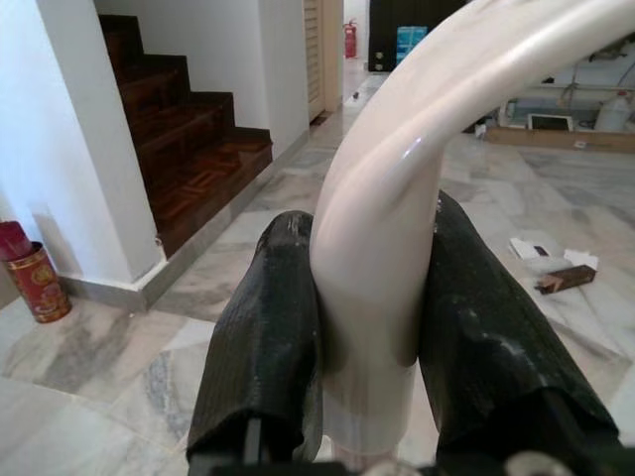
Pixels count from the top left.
- What's the distance from my viewpoint to point x=93, y=420? Reply in plain English.
- Maybe 88.5cm.
- What's the distance from my viewpoint to point x=402, y=323? Reply in plain English.
- Maybe 7.1cm.
- What's the distance from my viewpoint to point x=374, y=256? Reply in plain English.
- Maybe 5.9cm.
- What's the distance from my viewpoint to point x=88, y=196? Reply in plain English.
- Maybe 99.2cm.
- What's the distance from my viewpoint to point x=154, y=284? Reply in plain English.
- Maybe 118.7cm.
- What's the distance from my viewpoint to point x=163, y=325? Reply in plain English.
- Maybe 112.4cm.
- How far off is point x=160, y=289 from whoever took this picture? Reply in plain English.
- Its depth is about 121.5cm.
